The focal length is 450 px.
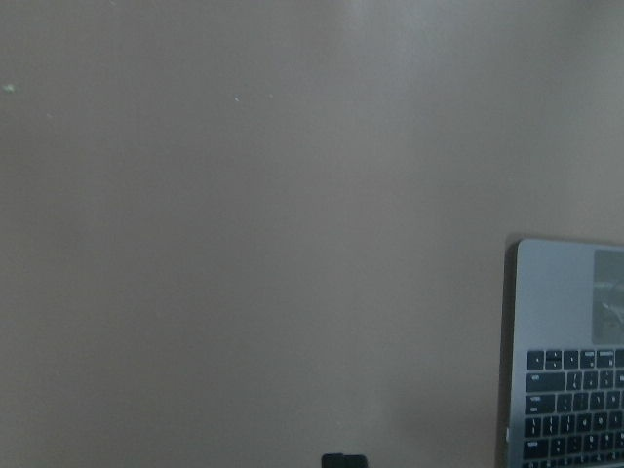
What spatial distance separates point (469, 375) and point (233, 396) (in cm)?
18.9

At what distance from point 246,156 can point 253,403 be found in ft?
0.551

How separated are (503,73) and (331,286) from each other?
236 millimetres

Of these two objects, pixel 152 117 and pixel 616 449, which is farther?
pixel 616 449

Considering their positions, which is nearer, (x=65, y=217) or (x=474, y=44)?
(x=65, y=217)

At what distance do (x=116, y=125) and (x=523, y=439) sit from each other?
1.273 ft

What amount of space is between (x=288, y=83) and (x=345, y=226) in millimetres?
110

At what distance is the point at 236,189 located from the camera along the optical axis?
1.010ft

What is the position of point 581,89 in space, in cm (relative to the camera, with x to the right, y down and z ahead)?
(24.6, -13.5, 41.3)

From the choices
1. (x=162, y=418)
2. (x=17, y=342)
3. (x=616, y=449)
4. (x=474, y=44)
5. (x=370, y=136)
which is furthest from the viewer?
(x=616, y=449)

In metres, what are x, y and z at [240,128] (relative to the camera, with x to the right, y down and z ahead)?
(-0.049, -0.074, 0.310)

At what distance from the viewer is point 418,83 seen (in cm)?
35.7

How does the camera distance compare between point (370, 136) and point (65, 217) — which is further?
point (370, 136)

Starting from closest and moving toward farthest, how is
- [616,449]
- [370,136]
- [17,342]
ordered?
1. [17,342]
2. [370,136]
3. [616,449]

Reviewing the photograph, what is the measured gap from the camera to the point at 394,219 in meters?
0.347

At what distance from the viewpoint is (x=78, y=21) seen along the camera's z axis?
0.278 meters

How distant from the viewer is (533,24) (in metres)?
0.397

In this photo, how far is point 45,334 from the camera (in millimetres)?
268

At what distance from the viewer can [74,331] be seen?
0.898ft

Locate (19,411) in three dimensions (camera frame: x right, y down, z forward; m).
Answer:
(-0.170, 0.102, 0.263)

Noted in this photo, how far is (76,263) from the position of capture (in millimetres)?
275

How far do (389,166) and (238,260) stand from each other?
135 mm

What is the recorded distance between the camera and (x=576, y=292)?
1.295 ft
